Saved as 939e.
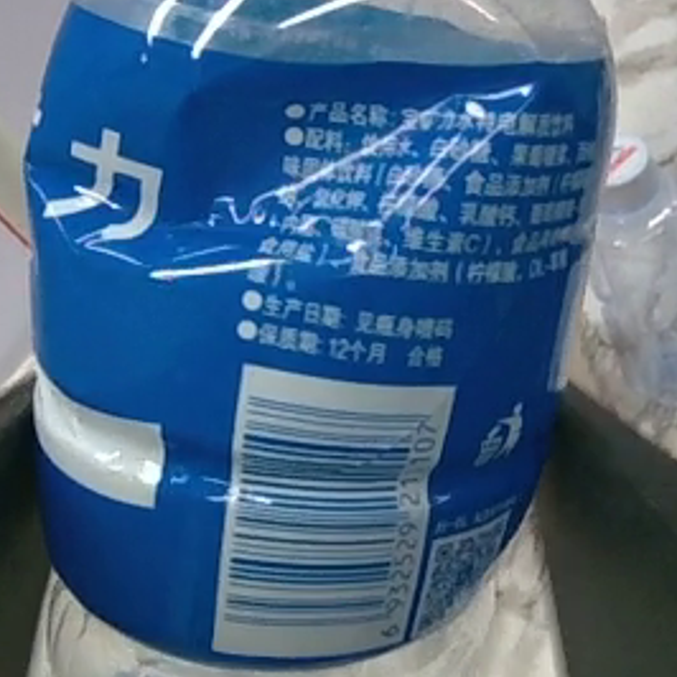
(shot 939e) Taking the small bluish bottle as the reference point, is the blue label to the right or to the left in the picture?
left
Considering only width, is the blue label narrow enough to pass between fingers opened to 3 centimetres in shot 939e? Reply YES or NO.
NO
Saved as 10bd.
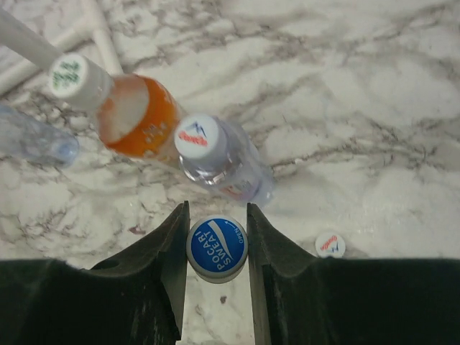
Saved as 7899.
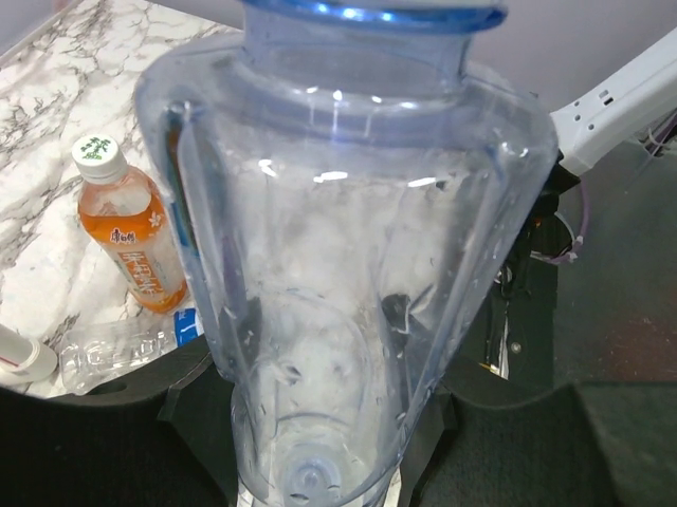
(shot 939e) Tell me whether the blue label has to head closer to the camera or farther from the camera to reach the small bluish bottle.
farther
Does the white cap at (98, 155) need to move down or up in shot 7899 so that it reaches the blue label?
down
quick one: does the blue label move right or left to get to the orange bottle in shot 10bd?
left
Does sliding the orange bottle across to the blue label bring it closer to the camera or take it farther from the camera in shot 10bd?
closer
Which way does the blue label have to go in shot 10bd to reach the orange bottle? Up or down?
up
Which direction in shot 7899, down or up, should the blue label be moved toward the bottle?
up
